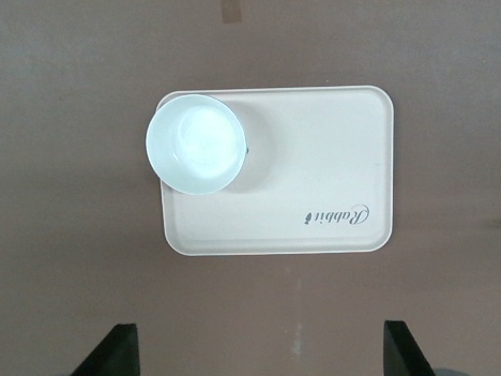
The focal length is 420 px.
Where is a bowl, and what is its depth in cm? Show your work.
Position in the image: (195, 141)
Opposite edges: (196, 94), (196, 194)
Size in pixels = 194 - 94 = 100 px
Real size: about 12.1 cm
Depth = focal length * real size / size in pixels = 420 * 12.1 / 100 = 50.8 cm
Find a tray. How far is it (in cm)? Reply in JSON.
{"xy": [306, 179], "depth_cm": 55.4}
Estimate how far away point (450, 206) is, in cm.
55.9
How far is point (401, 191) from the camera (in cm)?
55.6
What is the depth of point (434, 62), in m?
0.529
